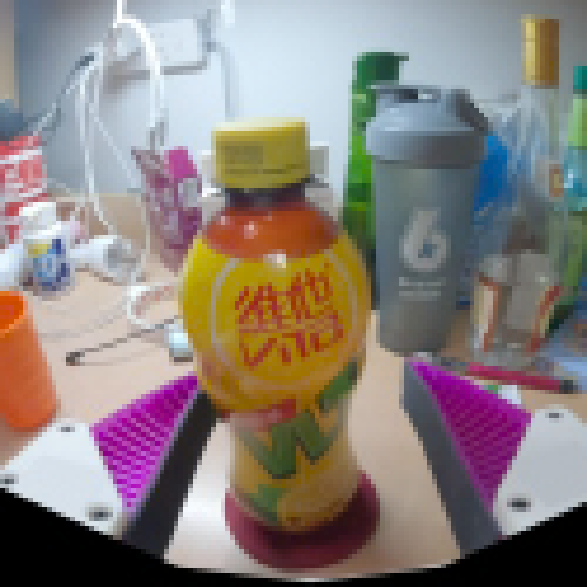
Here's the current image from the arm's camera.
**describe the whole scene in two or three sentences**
a cluttered light wood desk sits against a pale wall, with a yellow vita drink bottle in front on a dark red round base. behind it are a grey shaker bottle, some glass bottles, white cables and a small white pill-style bottle, with an orange cup off to the left. two gripper fingers with purple ribbing reach in from the sides.

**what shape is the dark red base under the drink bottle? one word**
round

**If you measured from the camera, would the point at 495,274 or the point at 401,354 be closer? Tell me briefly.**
The point at 495,274 is nearer.

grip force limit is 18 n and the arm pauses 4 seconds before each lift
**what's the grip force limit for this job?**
the grip force limit is 18 n.

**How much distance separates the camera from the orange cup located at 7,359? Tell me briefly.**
Estimated at 23.0 cm.

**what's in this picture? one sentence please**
a yellow-capped vita drink bottle stands on a cluttered desk between the two purple-ribbed fingers of a gripper.

